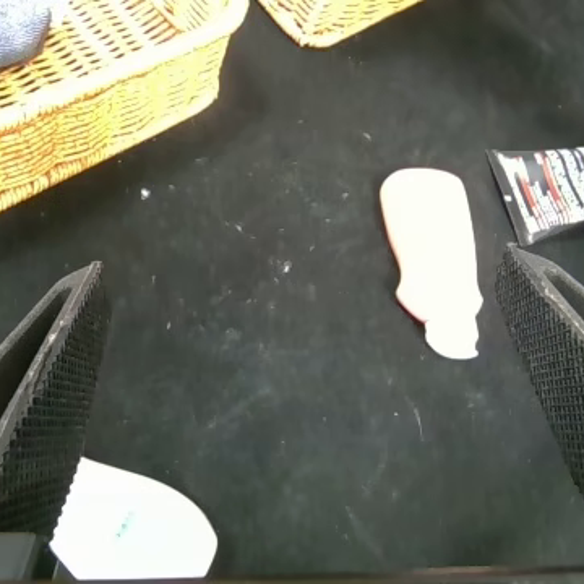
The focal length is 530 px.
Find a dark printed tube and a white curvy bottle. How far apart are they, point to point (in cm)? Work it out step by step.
Dark printed tube: pixel (565, 187), depth: about 36.4 cm
White curvy bottle: pixel (427, 219), depth: about 31.0 cm
Offset across the image: about 11.8 cm
Depth offset = 36.4 - 31.0 = 5.4 cm
Straight-line distance = sqrt(offset across the image^2 + depth offset^2) = sqrt(11.8^2 + 5.4^2) = 13.0 cm
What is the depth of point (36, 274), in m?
0.260
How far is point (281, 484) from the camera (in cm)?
25.5
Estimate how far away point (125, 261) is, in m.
0.275
